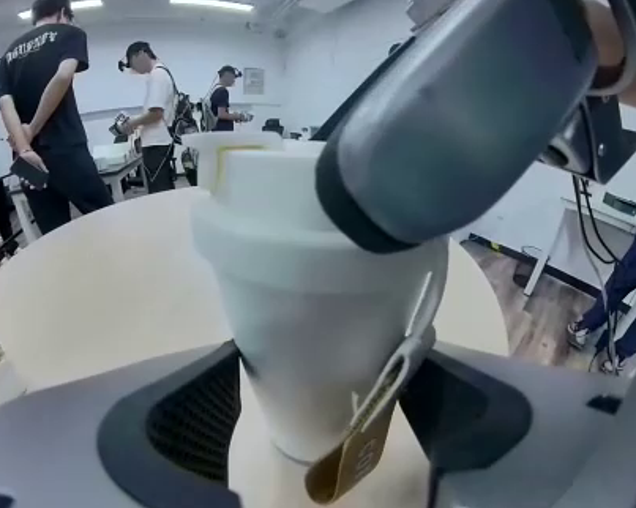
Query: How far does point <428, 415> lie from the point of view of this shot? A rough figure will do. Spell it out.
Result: seven centimetres
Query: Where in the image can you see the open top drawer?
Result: no open top drawer visible
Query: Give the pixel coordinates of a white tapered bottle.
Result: <297, 305>
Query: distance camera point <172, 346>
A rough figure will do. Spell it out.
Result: twenty-two centimetres
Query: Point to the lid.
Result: <239, 169>
